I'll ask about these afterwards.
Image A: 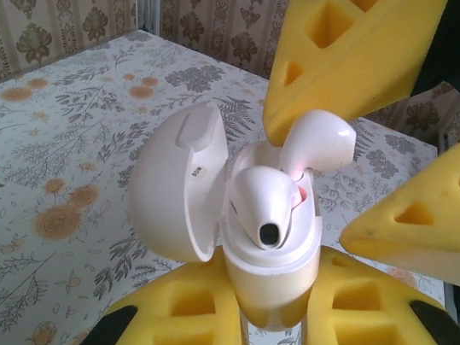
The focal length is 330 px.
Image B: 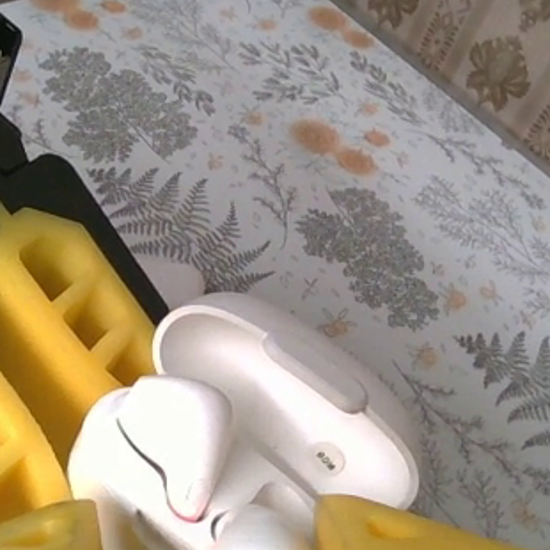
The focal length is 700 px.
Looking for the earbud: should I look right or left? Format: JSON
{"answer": "left"}
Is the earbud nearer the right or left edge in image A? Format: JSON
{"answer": "right"}
